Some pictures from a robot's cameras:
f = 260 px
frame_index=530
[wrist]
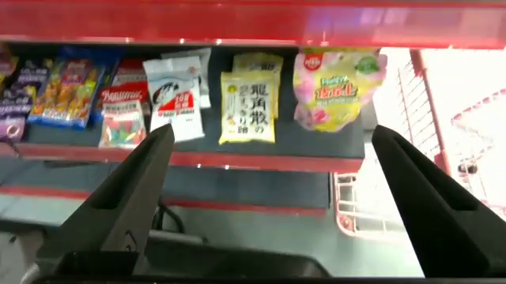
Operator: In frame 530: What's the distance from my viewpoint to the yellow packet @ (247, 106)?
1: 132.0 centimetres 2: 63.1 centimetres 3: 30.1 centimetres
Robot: 2
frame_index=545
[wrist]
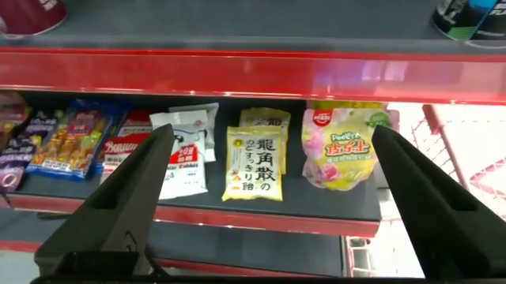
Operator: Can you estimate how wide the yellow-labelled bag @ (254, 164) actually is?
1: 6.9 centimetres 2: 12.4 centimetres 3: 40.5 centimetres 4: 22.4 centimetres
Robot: 2
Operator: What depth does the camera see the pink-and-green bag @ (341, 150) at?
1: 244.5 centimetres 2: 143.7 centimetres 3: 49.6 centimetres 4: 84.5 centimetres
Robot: 3
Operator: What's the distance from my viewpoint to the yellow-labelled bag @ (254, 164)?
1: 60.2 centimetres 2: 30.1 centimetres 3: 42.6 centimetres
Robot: 1
